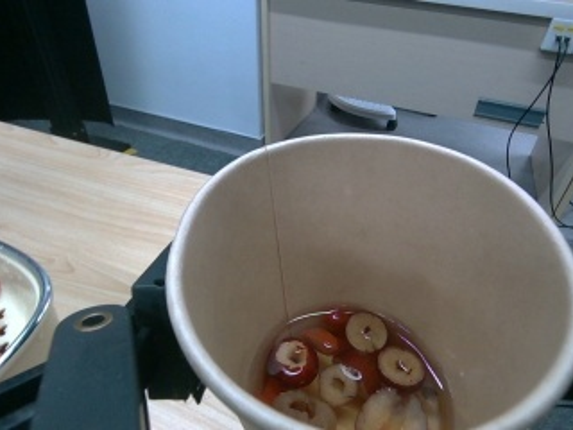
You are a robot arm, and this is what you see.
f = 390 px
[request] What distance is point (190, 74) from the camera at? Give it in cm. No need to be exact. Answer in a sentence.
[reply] Point (190, 74) sits about 166 centimeters away.
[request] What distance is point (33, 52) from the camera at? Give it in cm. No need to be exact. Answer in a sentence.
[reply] Point (33, 52) sits about 143 centimeters away.
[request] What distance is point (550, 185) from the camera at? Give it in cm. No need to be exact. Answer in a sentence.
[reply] Point (550, 185) sits about 135 centimeters away.
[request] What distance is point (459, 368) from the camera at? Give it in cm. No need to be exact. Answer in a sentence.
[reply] Point (459, 368) sits about 10 centimeters away.
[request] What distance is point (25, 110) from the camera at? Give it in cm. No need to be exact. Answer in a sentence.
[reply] Point (25, 110) sits about 169 centimeters away.
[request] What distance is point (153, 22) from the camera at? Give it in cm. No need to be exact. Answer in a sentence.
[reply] Point (153, 22) sits about 158 centimeters away.
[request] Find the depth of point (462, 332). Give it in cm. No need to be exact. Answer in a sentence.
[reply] I'd estimate 10 centimeters.
